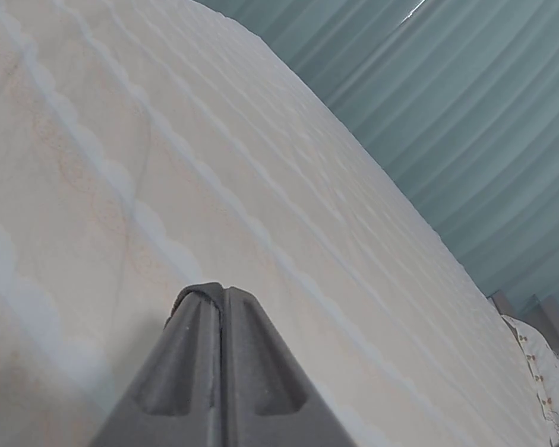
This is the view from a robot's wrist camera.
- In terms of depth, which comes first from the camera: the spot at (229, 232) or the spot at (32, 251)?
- It looks like the spot at (32, 251) is nearer.
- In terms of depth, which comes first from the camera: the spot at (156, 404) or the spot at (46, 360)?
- It looks like the spot at (156, 404) is nearer.
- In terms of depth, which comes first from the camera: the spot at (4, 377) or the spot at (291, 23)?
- It looks like the spot at (4, 377) is nearer.
